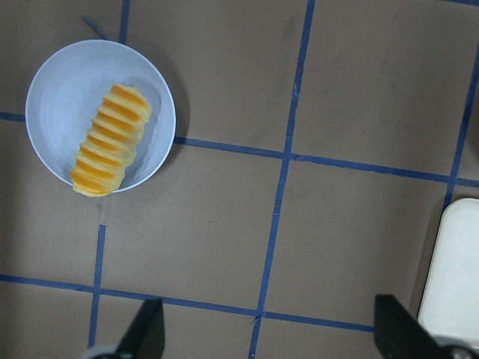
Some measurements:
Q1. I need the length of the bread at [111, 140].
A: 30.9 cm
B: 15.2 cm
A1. B

